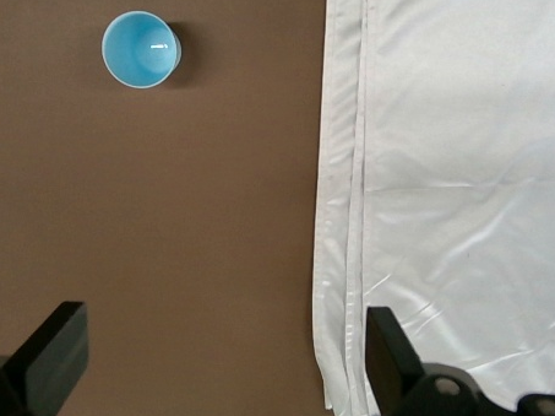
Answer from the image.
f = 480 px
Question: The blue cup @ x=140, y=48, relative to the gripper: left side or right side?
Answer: left

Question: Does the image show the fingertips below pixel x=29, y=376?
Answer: no

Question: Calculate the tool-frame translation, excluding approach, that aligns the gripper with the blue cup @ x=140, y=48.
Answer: left: 12.7 centimetres; up: 14.4 centimetres

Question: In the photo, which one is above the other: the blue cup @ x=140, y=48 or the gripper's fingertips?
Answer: the blue cup @ x=140, y=48

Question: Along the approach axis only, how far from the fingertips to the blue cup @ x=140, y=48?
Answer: about 40.3 centimetres

